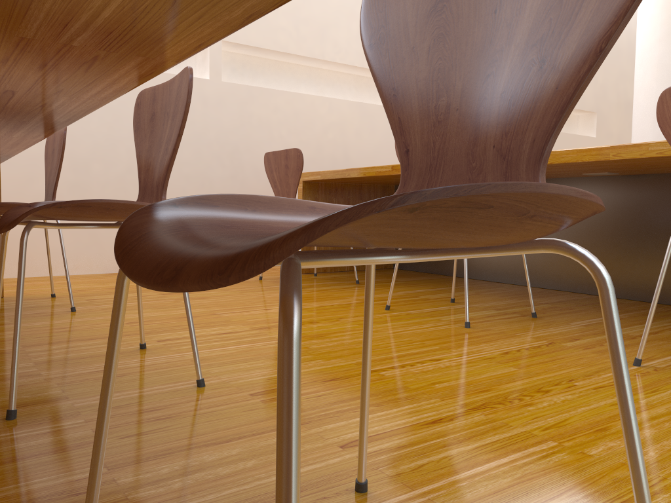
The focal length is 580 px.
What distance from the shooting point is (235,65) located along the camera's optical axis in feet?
13.2

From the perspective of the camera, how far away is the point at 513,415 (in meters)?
1.09

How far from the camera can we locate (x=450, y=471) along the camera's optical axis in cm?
86

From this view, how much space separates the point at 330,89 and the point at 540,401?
3.69 meters

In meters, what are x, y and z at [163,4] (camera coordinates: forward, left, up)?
(0.51, 0.15, 0.22)

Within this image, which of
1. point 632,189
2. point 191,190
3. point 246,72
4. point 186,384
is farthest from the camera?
point 246,72

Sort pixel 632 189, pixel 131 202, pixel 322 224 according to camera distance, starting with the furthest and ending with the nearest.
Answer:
pixel 632 189, pixel 131 202, pixel 322 224

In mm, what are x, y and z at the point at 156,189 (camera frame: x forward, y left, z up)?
(1326, 409, 141)

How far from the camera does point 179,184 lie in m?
3.62

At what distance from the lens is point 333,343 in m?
1.67

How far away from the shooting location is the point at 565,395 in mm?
1217

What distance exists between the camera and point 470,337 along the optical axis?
178cm

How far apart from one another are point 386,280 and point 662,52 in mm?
2222

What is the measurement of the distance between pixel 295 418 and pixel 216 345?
1.39 metres

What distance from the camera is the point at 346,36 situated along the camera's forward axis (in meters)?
4.28

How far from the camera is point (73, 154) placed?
3.26m

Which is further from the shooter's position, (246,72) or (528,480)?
(246,72)

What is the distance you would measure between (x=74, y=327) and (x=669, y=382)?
1677 millimetres

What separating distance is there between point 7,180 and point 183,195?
0.97 meters

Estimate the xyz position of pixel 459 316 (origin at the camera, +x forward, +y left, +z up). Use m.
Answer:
(2.13, -0.46, -0.24)

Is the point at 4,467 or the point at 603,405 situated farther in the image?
the point at 603,405

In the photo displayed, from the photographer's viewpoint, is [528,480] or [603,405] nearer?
[528,480]

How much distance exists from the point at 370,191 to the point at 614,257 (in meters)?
1.58
